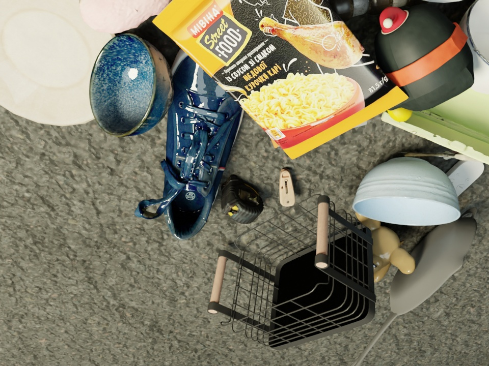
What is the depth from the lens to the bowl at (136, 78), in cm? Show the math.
Edge pixels: (130, 33), (130, 135)
Real span across the line of sight: about 11.8 cm
Span in the image = 135 - 33 = 102 px
Focal length: about 470 px
Depth = focal length * real span / span in the image = 470 * 11.8 / 102 = 54.4 cm
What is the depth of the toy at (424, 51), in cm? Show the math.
Edge pixels: (424, 5), (424, 110)
Real span across the line of sight: about 11.1 cm
Span in the image = 110 - 5 = 105 px
Depth = focal length * real span / span in the image = 470 * 11.1 / 105 = 49.7 cm
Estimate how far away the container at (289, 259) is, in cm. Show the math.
Edge pixels: (207, 305), (375, 304)
Real span across the line of sight: about 25.6 cm
Span in the image = sqrt((375 - 207)^2 + (305 - 304)^2) = 168 px
Depth = focal length * real span / span in the image = 470 * 25.6 / 168 = 71.6 cm
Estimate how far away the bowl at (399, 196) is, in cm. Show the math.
Edge pixels: (352, 204), (458, 203)
Real span across the line of sight: about 15.5 cm
Span in the image = sqrt((458 - 352)^2 + (204 - 203)^2) = 106 px
Depth = focal length * real span / span in the image = 470 * 15.5 / 106 = 68.7 cm
